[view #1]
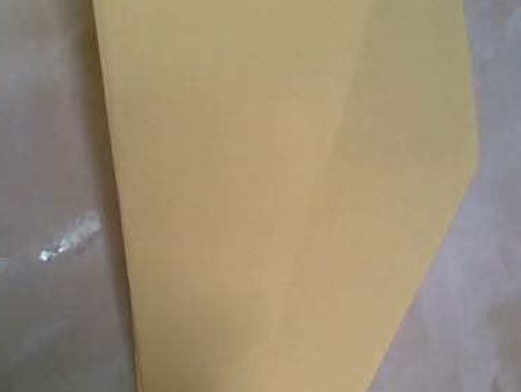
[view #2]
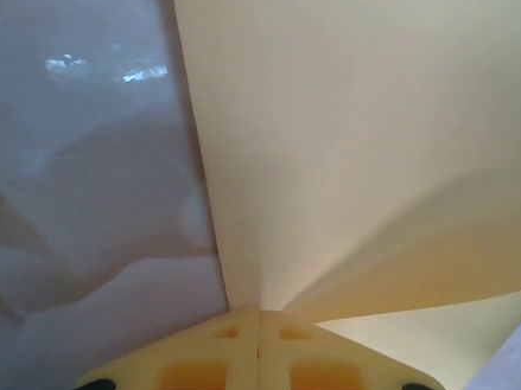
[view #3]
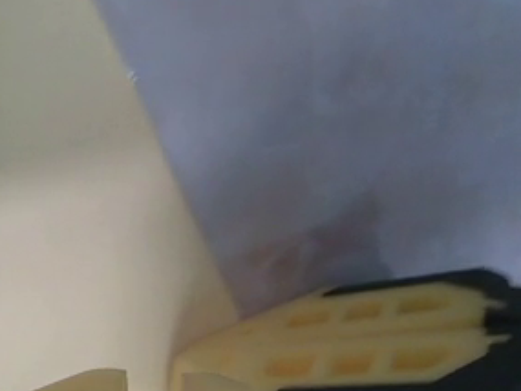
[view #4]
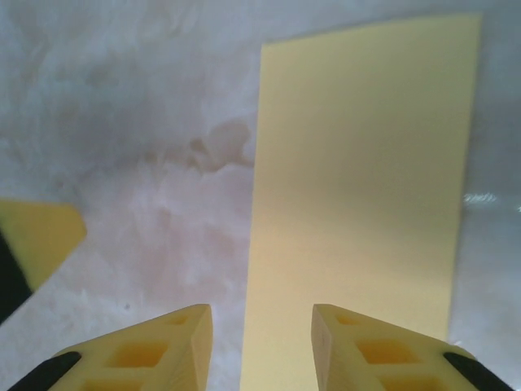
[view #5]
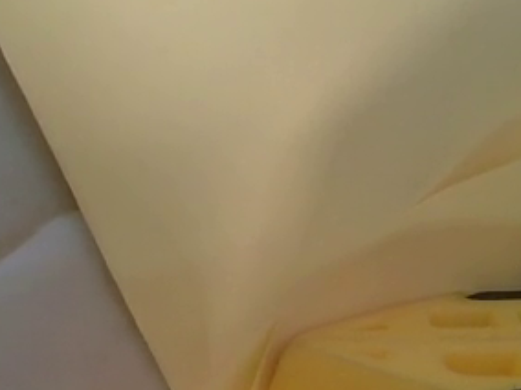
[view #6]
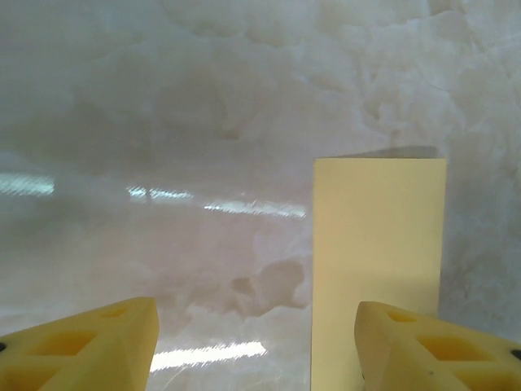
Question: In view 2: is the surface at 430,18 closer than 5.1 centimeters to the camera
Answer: No.

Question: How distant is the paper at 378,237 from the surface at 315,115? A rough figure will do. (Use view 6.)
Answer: Approx. 8 centimeters.

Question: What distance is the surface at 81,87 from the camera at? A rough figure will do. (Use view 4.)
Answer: Approx. 22 centimeters.

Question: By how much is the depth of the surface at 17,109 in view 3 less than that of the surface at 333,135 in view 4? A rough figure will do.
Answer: 2 centimeters.

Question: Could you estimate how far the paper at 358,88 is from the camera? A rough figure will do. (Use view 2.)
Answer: Approx. 9 centimeters.

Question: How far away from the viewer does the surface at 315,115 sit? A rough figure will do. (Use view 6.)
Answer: Approx. 16 centimeters.

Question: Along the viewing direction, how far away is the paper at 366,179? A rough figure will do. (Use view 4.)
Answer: Approx. 14 centimeters.

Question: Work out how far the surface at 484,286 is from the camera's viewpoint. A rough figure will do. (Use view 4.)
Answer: Approx. 13 centimeters.

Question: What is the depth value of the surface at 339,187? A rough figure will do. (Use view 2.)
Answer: Approx. 10 centimeters.

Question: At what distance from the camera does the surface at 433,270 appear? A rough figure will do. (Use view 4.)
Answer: Approx. 13 centimeters.

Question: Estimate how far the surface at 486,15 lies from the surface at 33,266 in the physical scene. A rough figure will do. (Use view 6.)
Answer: Approx. 29 centimeters.

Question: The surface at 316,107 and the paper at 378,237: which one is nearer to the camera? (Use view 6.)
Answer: The surface at 316,107.

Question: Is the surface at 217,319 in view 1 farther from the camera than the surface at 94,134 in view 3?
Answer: No.

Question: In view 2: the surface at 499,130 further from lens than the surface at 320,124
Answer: Yes.

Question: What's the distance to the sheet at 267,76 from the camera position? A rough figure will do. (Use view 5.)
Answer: Approx. 10 centimeters.

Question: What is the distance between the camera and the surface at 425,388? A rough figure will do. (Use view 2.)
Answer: Approx. 6 centimeters.

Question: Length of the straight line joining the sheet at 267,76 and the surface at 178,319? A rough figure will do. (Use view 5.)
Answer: Approx. 3 centimeters.

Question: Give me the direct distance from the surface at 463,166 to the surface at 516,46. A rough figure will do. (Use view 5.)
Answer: Approx. 2 centimeters.

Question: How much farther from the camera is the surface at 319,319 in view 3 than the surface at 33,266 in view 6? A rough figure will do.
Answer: 4 centimeters.

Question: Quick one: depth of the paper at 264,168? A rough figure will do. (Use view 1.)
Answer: Approx. 10 centimeters.

